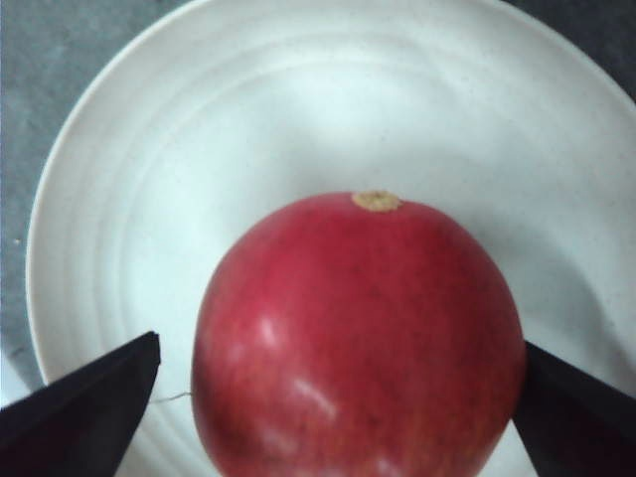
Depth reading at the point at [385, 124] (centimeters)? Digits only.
13.8
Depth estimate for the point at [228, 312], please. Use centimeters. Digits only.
9.0
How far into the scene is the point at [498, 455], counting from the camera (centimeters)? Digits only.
14.3
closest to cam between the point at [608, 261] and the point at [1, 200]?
point at [608, 261]
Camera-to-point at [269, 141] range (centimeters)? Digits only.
14.3
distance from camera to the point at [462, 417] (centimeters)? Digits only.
8.1
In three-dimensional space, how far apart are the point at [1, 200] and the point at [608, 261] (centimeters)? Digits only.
21.7
